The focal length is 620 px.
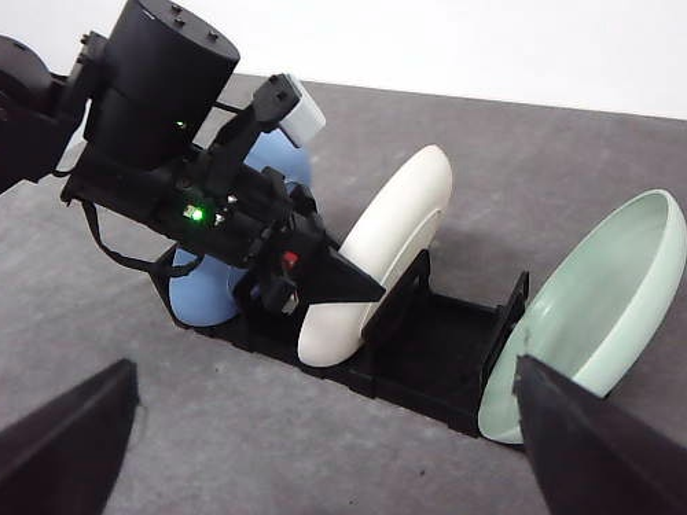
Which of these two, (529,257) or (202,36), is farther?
(529,257)

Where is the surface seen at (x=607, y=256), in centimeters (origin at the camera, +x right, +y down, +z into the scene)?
(19.7, -0.1, 47.0)

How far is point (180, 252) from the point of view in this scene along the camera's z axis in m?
0.476

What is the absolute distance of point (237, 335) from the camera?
581mm

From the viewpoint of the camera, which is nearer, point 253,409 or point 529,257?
point 253,409

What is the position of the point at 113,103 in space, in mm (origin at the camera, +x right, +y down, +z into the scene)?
(-123, -83, 328)

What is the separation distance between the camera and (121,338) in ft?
2.076

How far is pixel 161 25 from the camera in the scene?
0.300m

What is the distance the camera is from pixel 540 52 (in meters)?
0.764

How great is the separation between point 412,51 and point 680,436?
0.597 metres

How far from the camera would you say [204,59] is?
31.4 centimetres

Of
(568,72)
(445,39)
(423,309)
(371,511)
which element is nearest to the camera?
(371,511)

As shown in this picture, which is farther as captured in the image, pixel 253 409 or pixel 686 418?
pixel 253 409

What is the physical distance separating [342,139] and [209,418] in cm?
44.1

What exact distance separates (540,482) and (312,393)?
0.433 meters

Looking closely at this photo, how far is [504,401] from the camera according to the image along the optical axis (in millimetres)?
462

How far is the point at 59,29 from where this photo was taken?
126.4cm

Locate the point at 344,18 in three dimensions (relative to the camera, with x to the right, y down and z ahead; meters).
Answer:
(0.001, -0.345, 0.883)

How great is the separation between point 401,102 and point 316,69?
17.1cm

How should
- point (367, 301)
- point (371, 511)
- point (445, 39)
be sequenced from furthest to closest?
point (445, 39) → point (371, 511) → point (367, 301)

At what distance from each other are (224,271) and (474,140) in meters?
0.403

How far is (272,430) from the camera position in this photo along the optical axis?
0.517 meters

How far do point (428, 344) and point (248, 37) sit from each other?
0.673 metres
